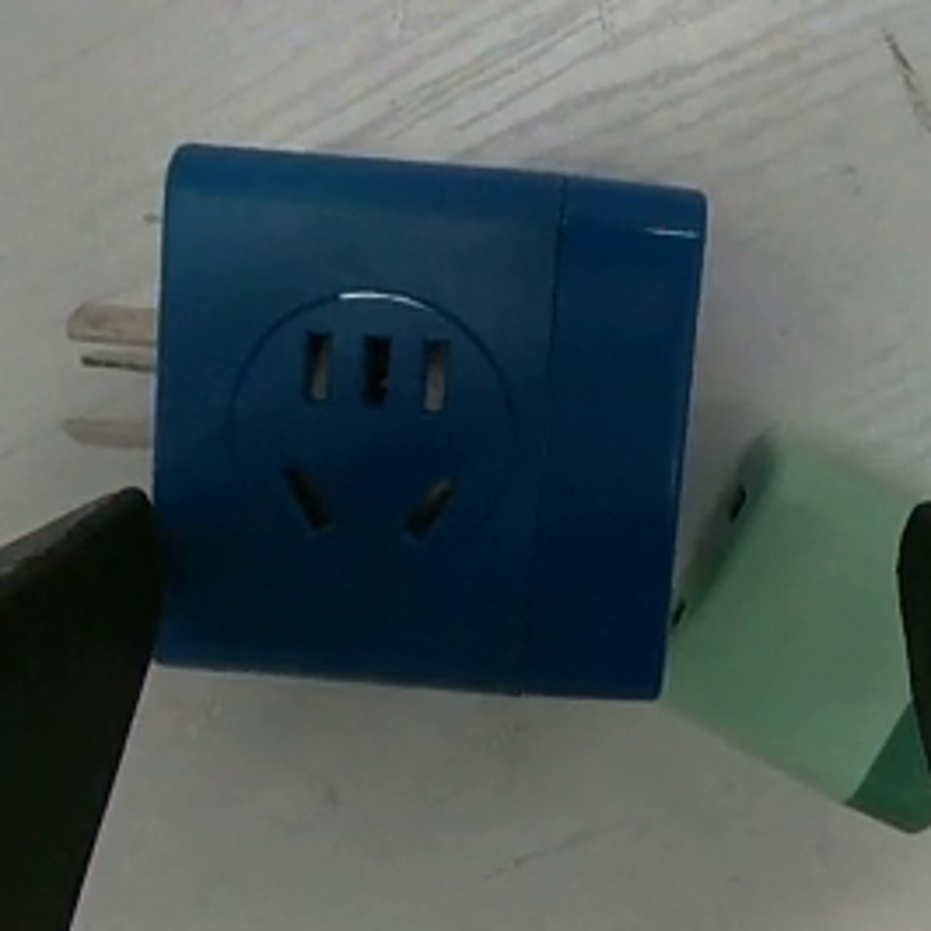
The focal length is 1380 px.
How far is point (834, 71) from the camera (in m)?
0.202
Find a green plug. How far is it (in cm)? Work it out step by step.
Position in the image: (813, 659)
Endpoints: (774, 767), (910, 494)
Size in pixels = √((910 − 774)² + (767 − 494)²) = 305 px
Physical size ≈ 4.2 cm
Distance = focal length × physical size ÷ size in pixels = 1380 × 4.2 ÷ 305 = 19.0 cm
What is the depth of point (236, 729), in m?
0.216
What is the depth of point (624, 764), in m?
0.217
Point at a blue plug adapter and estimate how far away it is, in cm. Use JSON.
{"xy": [414, 418], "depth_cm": 14.9}
